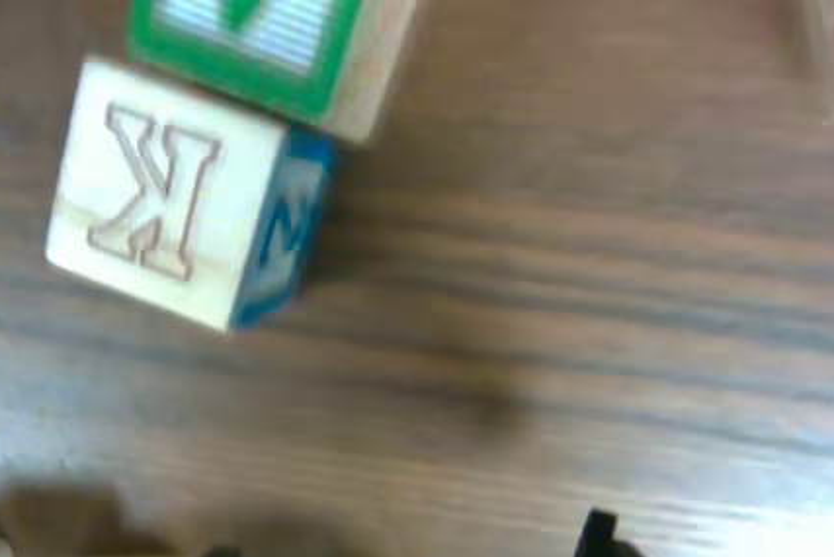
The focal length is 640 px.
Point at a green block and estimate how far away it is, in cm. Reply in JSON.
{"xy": [256, 47], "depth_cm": 8.2}
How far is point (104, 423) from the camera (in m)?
0.13
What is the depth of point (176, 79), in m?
0.09
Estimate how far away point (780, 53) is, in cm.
9.8
